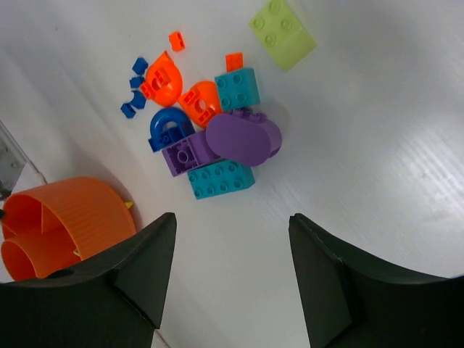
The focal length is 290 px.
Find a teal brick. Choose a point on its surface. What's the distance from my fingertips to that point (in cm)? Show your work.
Where the fingertips would meet: pixel (231, 219), depth ≈ 14.9 cm
Teal brick: pixel (225, 177), depth ≈ 27.8 cm
Ahead = object depth − fingertip depth = 27.8 − 14.9 = 12.9 cm
Right of the fingertips ≈ -0.9 cm
Down from the fingertips ≈ -2.2 cm
Distance = √(ahead² + right² + down²) = √(12.9² + (-0.9)² + (-2.2)²) = 13.1 cm
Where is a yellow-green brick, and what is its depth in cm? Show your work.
Pixel: (276, 25)
Edges: (264, 46), (299, 20)
Size in pixels = √((299 − 264)² + (46 − 20)²) = 44 px
Real size ≈ 3.2 cm
Distance = focal length × real size ÷ size in pixels = 290 × 3.2 ÷ 44 = 21.1 cm
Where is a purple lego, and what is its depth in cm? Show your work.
Pixel: (242, 135)
Edges: (209, 123), (279, 147)
Size in pixels = √((279 − 209)² + (147 − 123)²) = 74 px
Real size ≈ 6.6 cm
Distance = focal length × real size ÷ size in pixels = 290 × 6.6 ÷ 74 = 25.9 cm
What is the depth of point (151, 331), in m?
0.105
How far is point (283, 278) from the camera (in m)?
0.305
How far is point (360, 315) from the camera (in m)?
0.067
